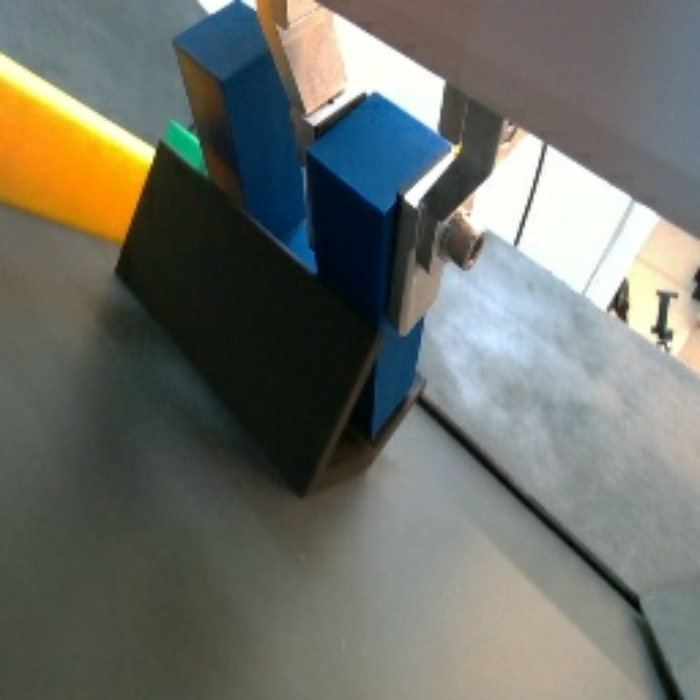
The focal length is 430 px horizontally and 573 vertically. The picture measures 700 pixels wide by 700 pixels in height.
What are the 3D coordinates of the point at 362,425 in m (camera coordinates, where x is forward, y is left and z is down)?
(0.184, -0.009, 0.023)

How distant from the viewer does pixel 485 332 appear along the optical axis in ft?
1.309

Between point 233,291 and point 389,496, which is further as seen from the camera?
point 389,496

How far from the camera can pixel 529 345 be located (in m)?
0.393

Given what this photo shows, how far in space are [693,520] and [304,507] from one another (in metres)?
0.334

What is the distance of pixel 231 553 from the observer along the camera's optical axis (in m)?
0.104

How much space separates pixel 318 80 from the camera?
0.404 feet

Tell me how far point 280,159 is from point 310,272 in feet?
0.164

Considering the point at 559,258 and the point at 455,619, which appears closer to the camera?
the point at 455,619

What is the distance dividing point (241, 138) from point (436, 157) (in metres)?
0.075

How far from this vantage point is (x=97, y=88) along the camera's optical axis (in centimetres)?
41.9

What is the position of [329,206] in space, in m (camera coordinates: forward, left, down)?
(0.125, 0.004, -0.032)

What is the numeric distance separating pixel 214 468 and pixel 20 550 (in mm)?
55

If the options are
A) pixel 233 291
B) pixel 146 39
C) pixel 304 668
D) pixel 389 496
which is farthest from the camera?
pixel 146 39

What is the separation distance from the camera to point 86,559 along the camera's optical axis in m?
0.080

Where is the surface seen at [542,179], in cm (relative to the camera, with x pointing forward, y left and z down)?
(52.4, -24.8, -16.1)

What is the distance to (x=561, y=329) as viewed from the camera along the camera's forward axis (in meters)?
0.404

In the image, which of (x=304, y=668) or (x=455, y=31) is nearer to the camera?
(x=455, y=31)

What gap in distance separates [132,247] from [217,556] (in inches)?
4.94

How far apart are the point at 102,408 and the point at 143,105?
17.52 inches

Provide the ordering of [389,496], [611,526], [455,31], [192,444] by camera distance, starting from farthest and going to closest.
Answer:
[611,526]
[389,496]
[192,444]
[455,31]

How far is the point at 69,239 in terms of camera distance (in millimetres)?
187

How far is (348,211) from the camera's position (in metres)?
0.120
